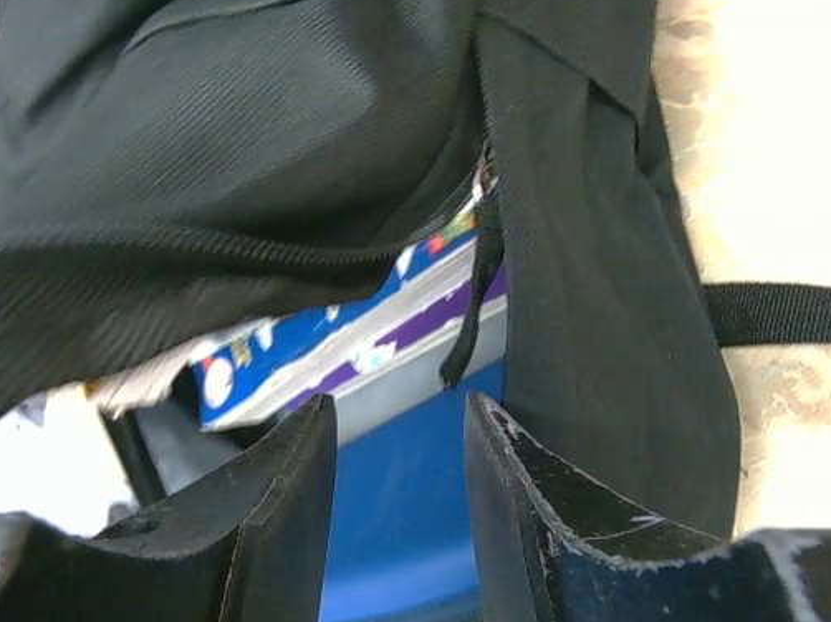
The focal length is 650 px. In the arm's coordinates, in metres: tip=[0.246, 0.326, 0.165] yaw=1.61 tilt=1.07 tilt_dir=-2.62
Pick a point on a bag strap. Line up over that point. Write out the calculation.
Bag strap: pixel (749, 311)
Spot straight below the gripper: (639, 377)
Gap right in the image ≈ 0.041 m
Gap up in the image ≈ 0.025 m
Image right, in the arm's axes = (cos(yaw), sin(yaw)) = (cos(1.61), sin(1.61)) = (-0.039, 0.999)
Image up, in the arm's axes = (-sin(yaw), cos(yaw)) = (-0.999, -0.039)
Move = gap right · image right + gap up · image up = 0.041 · (-0.039, 0.999) + 0.025 · (-0.999, -0.039) = (-0.027, 0.040) m
Goal = tip + move = (0.246, 0.326) + (-0.027, 0.040) = (0.219, 0.366) m
Length of the move = √((-0.027)² + 0.040²) = 0.048 m
Already lined up (within 0.02 m)? 0.048 ≥ 0.02, so no
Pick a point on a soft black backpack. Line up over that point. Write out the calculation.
Soft black backpack: pixel (227, 113)
Spot straight below the gripper: (639, 377)
Gap right in the image ≈ -0.009 m
Gap up in the image ≈ 0.059 m
Image right, in the arm's axes = (cos(yaw), sin(yaw)) = (cos(1.61), sin(1.61)) = (-0.039, 0.999)
Image up, in the arm's axes = (-sin(yaw), cos(yaw)) = (-0.999, -0.039)
Move = gap right · image right + gap up · image up = -0.009 · (-0.039, 0.999) + 0.059 · (-0.999, -0.039) = (-0.059, -0.011) m
Goal = tip + move = (0.246, 0.326) + (-0.059, -0.011) = (0.187, 0.315) m
Length of the move = √((-0.059)² + (-0.011)²) = 0.060 m
Already lined up (within 0.02 m)? 0.060 ≥ 0.02, so no
